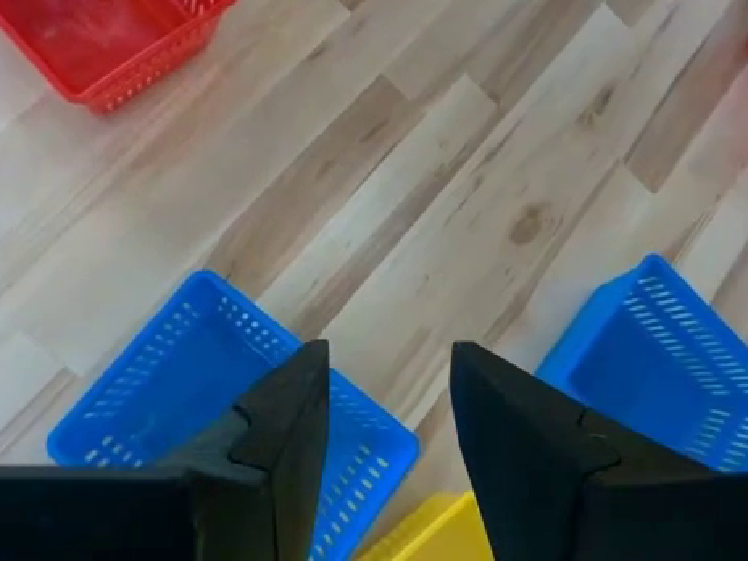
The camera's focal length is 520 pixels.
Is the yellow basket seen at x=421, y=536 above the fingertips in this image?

nope

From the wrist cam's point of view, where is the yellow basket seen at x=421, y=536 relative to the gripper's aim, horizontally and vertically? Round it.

0.03 m to the right, 0.17 m down

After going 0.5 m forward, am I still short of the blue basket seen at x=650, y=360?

nope

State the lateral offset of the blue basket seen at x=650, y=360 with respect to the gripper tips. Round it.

0.21 m to the right

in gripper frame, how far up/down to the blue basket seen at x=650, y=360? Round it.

0.14 m down

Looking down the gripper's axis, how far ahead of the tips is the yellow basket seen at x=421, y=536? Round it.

0.12 m

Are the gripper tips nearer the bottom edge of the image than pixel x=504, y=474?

nope

